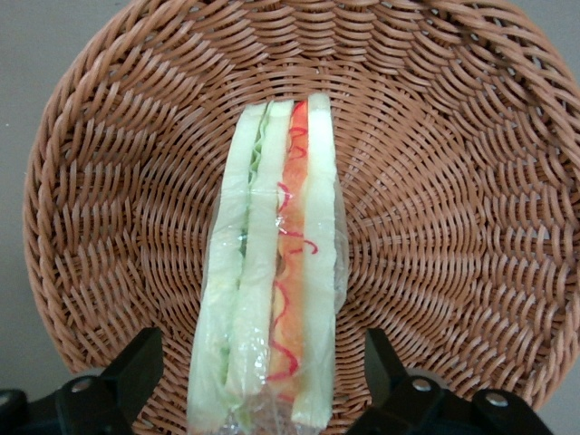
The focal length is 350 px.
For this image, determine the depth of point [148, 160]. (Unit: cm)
Maybe 21.2 cm.

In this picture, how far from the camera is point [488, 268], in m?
Estimated at 0.213 m.

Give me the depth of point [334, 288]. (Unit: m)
0.129 m, roughly.

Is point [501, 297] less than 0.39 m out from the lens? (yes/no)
Yes.

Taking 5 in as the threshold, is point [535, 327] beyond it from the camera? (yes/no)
Yes.

